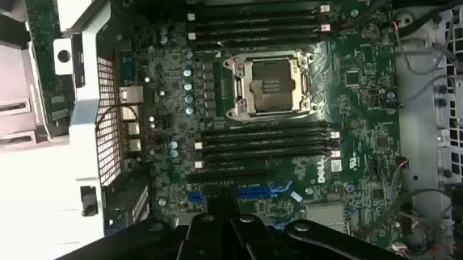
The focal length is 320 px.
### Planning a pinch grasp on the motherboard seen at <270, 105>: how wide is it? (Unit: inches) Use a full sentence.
For the motherboard seen at <270, 105>, the width is 11.5 in.

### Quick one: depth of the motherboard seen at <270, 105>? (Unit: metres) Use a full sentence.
In this image, the depth of the motherboard seen at <270, 105> is roughly 0.353 m.

